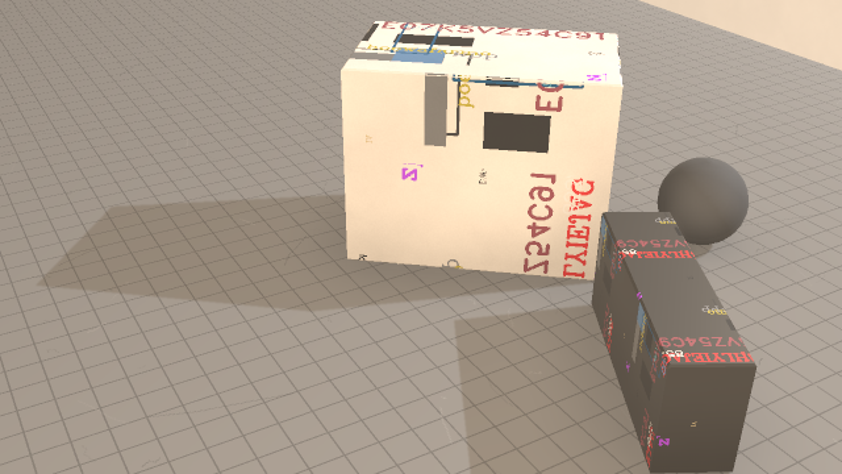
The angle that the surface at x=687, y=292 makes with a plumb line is 90°.
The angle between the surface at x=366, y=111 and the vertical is 0°.
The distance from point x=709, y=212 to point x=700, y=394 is 15.2 cm.
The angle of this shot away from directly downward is 61°.
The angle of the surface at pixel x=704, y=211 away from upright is 13°.
